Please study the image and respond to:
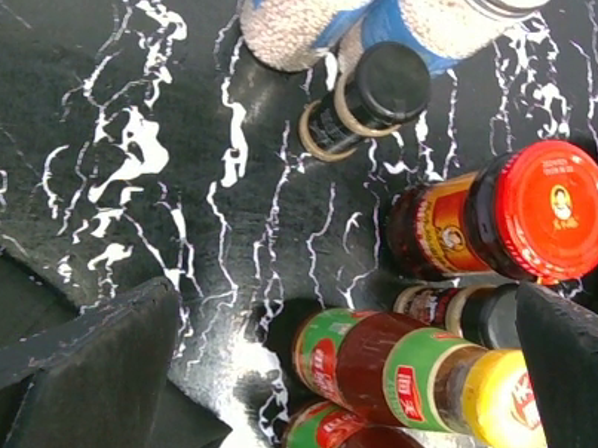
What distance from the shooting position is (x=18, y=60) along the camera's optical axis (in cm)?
32.7

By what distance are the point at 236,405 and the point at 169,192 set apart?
5.12 inches

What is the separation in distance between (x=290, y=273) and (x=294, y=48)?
134 mm

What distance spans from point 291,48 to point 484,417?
0.23 m

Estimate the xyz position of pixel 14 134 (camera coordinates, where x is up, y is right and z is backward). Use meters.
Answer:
(0.048, -0.151, -0.323)

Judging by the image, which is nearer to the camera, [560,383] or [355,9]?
[560,383]

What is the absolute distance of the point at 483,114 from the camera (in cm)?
41.2

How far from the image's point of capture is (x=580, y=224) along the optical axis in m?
0.26

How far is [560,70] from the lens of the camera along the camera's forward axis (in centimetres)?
43.8

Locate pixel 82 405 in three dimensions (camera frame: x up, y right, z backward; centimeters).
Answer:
(-3.0, -3.5, -9.8)

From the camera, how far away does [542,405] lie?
0.12m

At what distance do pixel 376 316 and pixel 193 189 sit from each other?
13.9cm

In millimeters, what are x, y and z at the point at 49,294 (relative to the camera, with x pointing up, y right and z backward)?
(-35, -123, -301)

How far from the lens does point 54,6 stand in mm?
335

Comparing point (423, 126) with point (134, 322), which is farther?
point (423, 126)

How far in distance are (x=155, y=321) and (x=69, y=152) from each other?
0.748 ft

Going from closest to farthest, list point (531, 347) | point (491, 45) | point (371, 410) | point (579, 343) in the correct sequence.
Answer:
point (579, 343) → point (531, 347) → point (371, 410) → point (491, 45)

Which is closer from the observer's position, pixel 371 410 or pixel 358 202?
pixel 371 410

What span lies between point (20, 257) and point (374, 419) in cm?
20.2

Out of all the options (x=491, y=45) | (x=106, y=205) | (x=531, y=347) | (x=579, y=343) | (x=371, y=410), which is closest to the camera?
(x=579, y=343)

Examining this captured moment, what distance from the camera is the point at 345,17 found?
11.67 inches

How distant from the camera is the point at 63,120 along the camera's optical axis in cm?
33.1

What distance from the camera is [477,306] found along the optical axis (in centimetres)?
28.9
